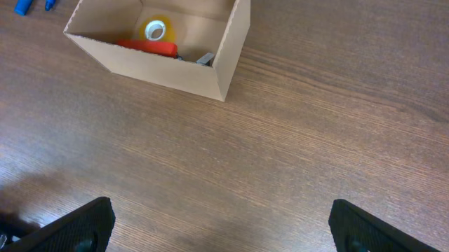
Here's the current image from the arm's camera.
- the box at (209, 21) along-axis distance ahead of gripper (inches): 13.0
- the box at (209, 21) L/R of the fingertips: left
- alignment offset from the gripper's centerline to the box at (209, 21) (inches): left 0.9; up 2.8
